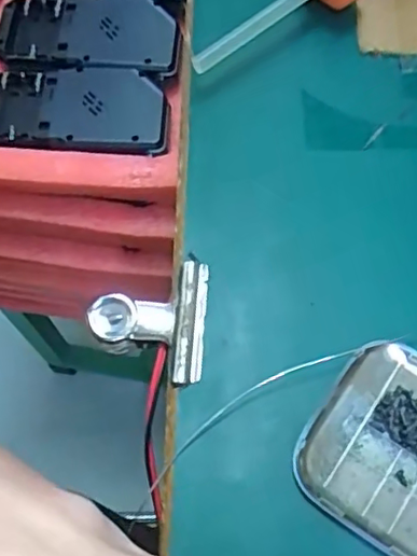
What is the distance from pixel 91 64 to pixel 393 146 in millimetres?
215

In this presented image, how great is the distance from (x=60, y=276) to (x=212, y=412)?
258mm

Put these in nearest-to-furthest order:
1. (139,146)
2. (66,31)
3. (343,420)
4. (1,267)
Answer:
(343,420), (139,146), (66,31), (1,267)

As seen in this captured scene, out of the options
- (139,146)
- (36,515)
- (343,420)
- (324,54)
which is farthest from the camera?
(139,146)

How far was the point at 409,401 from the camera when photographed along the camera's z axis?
0.784 feet

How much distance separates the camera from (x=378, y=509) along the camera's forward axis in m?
0.225

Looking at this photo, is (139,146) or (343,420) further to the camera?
(139,146)

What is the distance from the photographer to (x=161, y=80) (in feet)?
1.396

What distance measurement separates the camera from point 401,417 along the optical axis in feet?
0.778

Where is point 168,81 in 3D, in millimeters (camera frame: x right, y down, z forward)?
(-24, -125, 425)

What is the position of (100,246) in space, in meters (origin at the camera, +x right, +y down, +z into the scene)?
(-0.071, -0.021, 0.444)

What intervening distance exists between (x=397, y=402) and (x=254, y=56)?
0.171m

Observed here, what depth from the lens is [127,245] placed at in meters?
0.435

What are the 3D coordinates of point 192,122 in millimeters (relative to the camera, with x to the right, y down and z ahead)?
(-7, -69, 296)

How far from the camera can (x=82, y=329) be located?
994 millimetres

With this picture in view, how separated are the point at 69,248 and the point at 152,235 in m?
0.065

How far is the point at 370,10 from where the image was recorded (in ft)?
1.038

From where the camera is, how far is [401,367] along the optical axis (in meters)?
0.241

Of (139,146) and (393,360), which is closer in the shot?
(393,360)

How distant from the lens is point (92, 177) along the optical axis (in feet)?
1.287

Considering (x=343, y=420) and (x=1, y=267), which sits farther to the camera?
(x=1, y=267)

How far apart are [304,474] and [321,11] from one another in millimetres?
215
